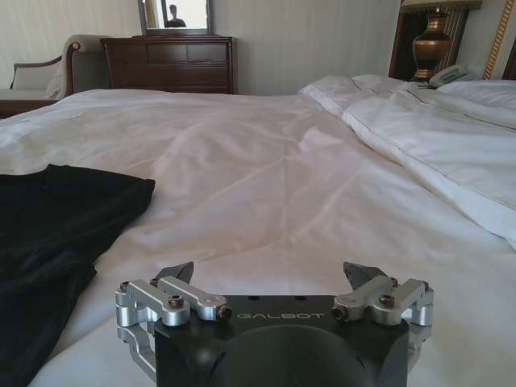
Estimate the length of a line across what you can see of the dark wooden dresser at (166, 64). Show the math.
Physical size ≈ 113.0 cm
Opposite edges: (108, 64), (233, 64)
Apparent size = 233 − 108 = 125 px
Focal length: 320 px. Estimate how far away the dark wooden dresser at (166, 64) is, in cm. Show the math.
Depth = focal length × physical size ÷ apparent size = 320 × 113.0 ÷ 125 = 289.3 cm
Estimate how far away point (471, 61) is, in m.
1.887
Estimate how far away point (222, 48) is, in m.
2.733
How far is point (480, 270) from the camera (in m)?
0.326
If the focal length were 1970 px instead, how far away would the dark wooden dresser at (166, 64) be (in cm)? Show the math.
Depth = focal length × physical size ÷ apparent size = 1970 × 113.0 ÷ 125 = 1780.9 cm
